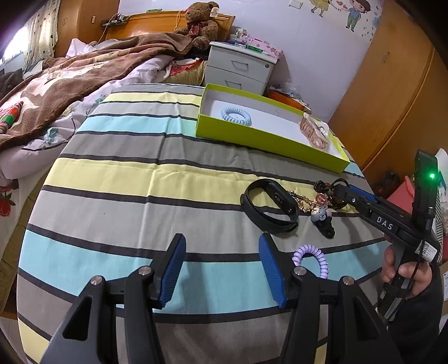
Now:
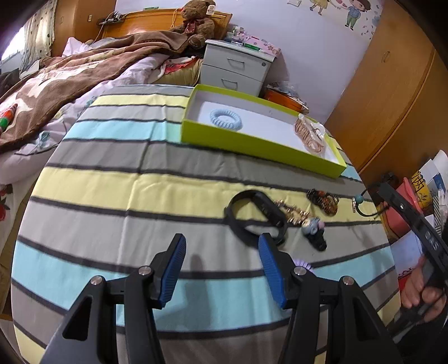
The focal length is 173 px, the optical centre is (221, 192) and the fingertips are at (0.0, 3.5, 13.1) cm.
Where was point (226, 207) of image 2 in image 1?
[242, 194]
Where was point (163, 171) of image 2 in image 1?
[181, 161]
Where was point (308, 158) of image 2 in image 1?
[314, 153]
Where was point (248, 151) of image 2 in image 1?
[258, 146]
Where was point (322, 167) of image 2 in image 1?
[327, 162]
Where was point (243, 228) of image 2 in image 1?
[259, 214]
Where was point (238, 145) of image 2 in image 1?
[250, 139]
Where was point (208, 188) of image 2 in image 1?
[224, 178]
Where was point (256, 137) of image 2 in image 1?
[267, 132]
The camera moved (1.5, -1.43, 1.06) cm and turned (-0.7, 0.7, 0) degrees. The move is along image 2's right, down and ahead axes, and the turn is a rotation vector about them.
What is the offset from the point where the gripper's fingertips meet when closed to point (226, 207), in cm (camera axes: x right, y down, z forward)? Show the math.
Same point in image 1: (242, 194)
Lens distortion: small
With the camera's turn undone = (242, 194) rotated by (0.7, -0.7, 0) degrees = (240, 192)
Disparity in y = 192 - 207 = -15 px
Pixels from centre = 192 - 192 = 0 px
Depth = (focal length * move down - pixels from centre * move ahead) / disparity = (173 * (-1.43) - 0 * 1.06) / (-15) = (-247.39 - 0) / (-15) = -247.39 / (-15) = 16.5 cm
Right of the camera = (x - centre x) * depth / focal length = (226 - 221) * 16.5 / 173 = 0.5 cm
Down from the camera = (y - centre y) * depth / focal length = (207 - 192) * 16.5 / 173 = 1.4 cm
From the fingertips = (right, down, depth) - fingertips = (0.5, 1.4, 16.5) - (0.0, 3.5, 13.1) = (0.5, -2.1, 3.4) cm
Would closing now pinch that exact spot? no
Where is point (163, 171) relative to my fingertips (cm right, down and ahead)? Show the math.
Same point in image 1: (181, 161)
Lens distortion: small
With the camera's turn undone = (181, 161) rotated by (0.7, -0.7, 0) degrees = (179, 159)
Disparity in x = 179 - 163 = 16 px
Pixels from centre = 179 - 221 = -42 px
Depth = (focal length * move right - pixels from centre * move ahead) / disparity = (173 * 1.5 - (-42) * 1.06) / 16 = (259.5 - (-44.52)) / 16 = 304.02 / 16 = 19.0 cm
Right of the camera: about -6.6 cm
Down from the camera: about -2.5 cm
From the fingertips = (right, down, depth) - fingertips = (-6.6, -2.5, 19.0) - (0.0, 3.5, 13.1) = (-6.6, -6.0, 5.9) cm
Would closing now pinch that exact spot? no
